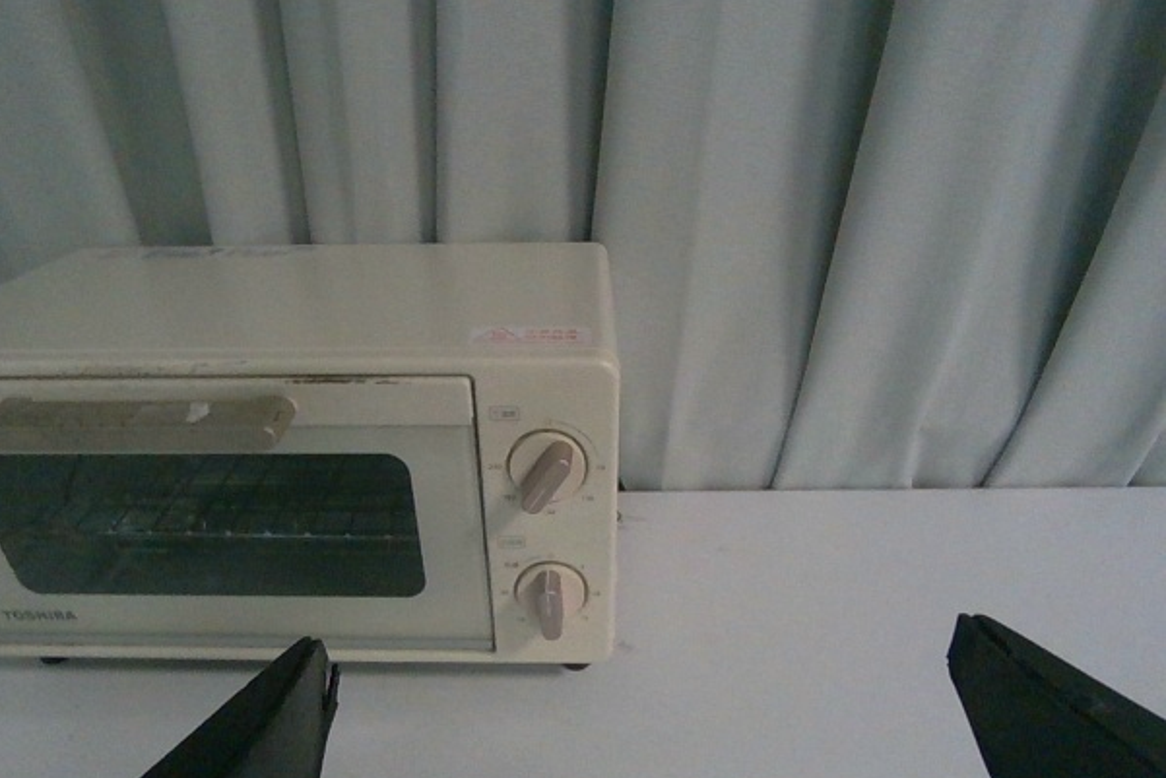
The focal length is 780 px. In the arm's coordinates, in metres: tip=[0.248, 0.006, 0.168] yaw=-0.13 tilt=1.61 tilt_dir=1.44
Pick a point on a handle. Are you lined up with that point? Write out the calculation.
Handle: at (130, 418)
Where the gripper would land if lowered straight down: below the picture
Error right in the picture ~ -0.187 m
Error up in the picture ~ 0.219 m
Picture right, in the arm's axes = (cos(yaw), sin(yaw)) = (cos(-0.13), sin(-0.13)) = (0.992, -0.130)
Picture up, in the arm's axes = (-sin(yaw), cos(yaw)) = (0.130, 0.992)
Move = error right * picture right + error up * picture up = -0.187 * (0.992, -0.130) + 0.219 * (0.130, 0.992) = (-0.157, 0.242) m
Goal = tip + move = (0.248, 0.006) + (-0.157, 0.242) = (0.091, 0.248) m
Distance to move = sqrt((-0.157)**2 + 0.242**2) = 0.288 m
Lined up (within 0.02 m)? 0.288 >= 0.02, so no
